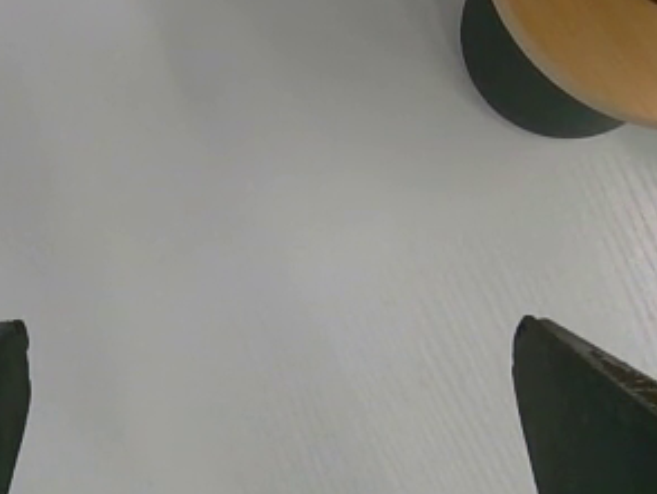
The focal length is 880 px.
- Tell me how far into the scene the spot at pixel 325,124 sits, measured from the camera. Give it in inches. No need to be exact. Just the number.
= 15
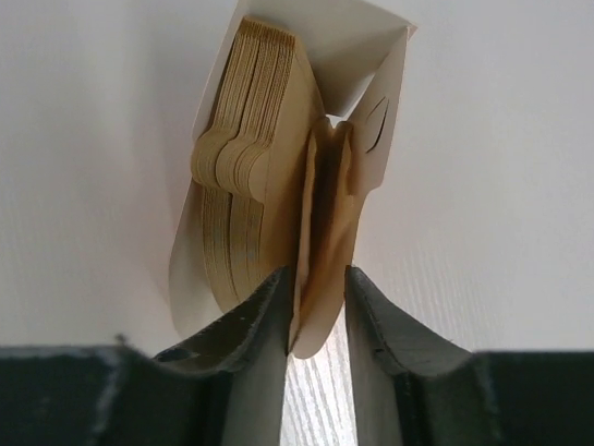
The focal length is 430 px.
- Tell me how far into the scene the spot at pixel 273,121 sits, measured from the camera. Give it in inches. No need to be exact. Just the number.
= 6
